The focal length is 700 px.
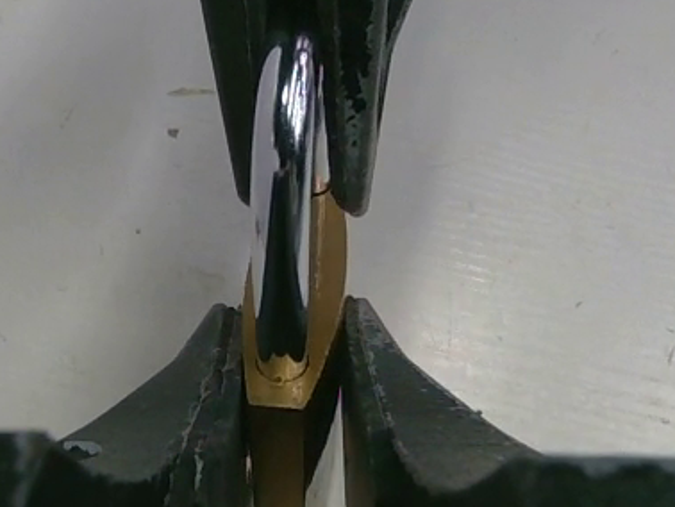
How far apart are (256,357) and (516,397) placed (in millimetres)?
89

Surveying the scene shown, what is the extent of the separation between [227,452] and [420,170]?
138 millimetres

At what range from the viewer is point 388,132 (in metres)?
0.216

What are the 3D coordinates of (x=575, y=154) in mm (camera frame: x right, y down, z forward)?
(71, -30, 211)

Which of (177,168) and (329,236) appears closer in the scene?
(329,236)

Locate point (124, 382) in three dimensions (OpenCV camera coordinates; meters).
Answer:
(-0.056, 0.034, 0.183)

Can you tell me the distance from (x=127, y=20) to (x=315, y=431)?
0.177 metres

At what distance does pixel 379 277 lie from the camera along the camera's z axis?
195mm

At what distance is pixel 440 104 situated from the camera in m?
0.220

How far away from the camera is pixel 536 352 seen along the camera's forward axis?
0.606 feet

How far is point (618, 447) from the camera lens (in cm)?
17.4

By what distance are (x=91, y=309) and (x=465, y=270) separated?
0.104 m

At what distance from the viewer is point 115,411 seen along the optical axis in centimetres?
8.7

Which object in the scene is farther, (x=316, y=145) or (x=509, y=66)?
(x=509, y=66)

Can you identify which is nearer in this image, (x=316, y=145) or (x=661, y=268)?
(x=316, y=145)

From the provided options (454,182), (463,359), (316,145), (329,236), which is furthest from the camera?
(454,182)

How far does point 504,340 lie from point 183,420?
12.0cm

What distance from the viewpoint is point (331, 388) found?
12.5cm

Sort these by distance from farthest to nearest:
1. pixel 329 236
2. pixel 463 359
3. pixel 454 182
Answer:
1. pixel 454 182
2. pixel 463 359
3. pixel 329 236

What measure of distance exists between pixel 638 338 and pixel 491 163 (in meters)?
0.063

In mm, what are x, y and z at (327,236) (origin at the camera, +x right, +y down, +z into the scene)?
(-2, -3, 127)

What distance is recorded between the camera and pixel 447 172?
20.9cm

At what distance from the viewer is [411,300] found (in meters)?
0.191
